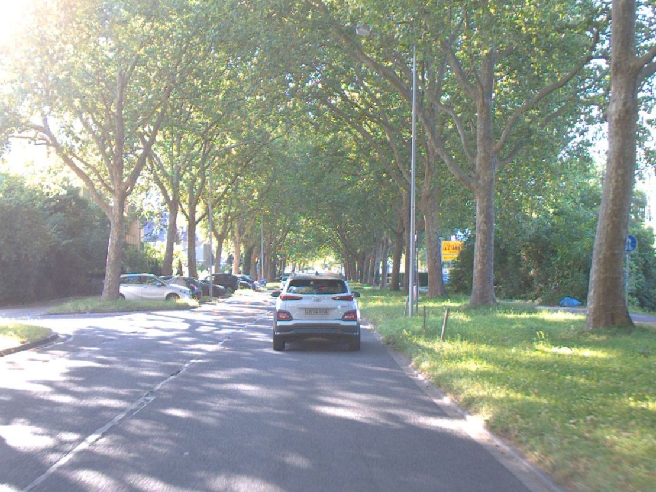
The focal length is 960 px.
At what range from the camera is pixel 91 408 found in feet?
35.2

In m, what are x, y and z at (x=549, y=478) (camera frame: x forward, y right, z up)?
(7.25, 1.68, -1.68)

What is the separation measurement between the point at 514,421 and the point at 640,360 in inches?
222

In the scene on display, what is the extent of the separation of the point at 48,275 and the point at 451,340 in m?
38.8

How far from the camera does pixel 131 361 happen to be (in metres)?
16.6

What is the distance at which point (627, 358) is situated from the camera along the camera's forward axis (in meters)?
14.5

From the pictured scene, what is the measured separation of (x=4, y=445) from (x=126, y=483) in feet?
6.97

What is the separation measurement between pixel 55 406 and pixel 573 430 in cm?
591

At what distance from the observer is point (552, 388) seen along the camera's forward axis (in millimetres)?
11322

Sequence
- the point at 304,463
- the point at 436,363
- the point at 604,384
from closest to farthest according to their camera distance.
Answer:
the point at 304,463 < the point at 604,384 < the point at 436,363

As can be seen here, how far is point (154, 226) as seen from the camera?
2674 inches

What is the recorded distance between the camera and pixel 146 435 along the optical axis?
887cm

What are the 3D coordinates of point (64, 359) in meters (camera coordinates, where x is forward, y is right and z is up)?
(17.17, -4.77, -1.95)

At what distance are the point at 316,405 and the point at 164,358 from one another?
6765 millimetres

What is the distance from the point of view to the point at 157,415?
1013 cm

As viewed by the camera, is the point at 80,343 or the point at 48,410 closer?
the point at 48,410

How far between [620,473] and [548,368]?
6.47 metres

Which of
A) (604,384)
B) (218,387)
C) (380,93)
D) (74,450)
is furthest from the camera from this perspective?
(380,93)

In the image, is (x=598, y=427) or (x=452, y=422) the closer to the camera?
(x=598, y=427)

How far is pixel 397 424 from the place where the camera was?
969 centimetres

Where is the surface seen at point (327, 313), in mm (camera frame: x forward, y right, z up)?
(18843, -13, -1273)

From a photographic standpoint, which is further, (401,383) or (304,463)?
(401,383)

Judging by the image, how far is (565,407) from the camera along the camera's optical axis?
9514 millimetres
